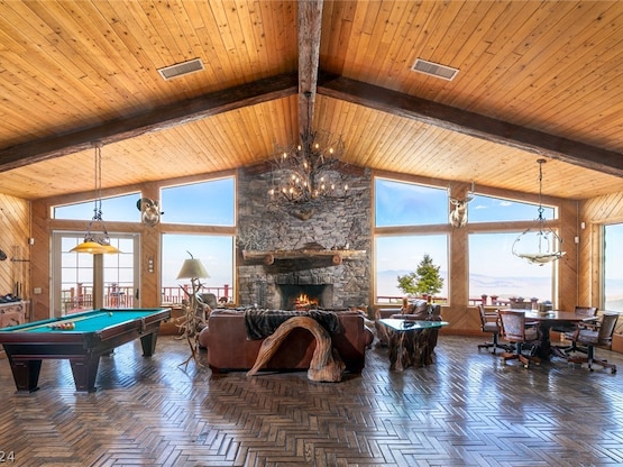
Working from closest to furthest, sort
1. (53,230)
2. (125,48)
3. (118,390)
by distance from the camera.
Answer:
1. (125,48)
2. (118,390)
3. (53,230)

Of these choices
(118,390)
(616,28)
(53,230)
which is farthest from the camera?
(53,230)

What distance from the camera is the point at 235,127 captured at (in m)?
6.66

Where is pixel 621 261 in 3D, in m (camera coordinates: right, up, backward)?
(5.88, -0.52, -6.86)

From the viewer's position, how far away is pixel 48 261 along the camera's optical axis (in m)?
7.54

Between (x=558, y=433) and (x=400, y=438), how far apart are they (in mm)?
1467

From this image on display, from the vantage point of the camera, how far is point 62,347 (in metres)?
4.09

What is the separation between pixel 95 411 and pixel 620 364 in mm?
7455

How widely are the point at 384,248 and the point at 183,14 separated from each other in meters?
6.95

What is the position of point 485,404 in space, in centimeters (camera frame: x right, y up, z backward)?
(191, -188, -395)

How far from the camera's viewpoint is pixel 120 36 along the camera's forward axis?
3359 millimetres

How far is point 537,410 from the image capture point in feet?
12.5

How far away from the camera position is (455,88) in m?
4.45

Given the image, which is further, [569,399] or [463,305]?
[463,305]

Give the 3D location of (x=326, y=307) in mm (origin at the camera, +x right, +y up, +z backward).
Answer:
(356, -1803, -8770)

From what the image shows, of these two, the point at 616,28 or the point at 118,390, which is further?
the point at 118,390

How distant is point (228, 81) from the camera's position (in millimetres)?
4905

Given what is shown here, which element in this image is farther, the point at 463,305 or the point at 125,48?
the point at 463,305

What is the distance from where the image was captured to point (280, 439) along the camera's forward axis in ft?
10.4

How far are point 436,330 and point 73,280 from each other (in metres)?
7.47

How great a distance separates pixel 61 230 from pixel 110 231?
3.10 feet

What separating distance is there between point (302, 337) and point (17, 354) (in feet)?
11.3

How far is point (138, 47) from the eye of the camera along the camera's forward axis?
359 centimetres
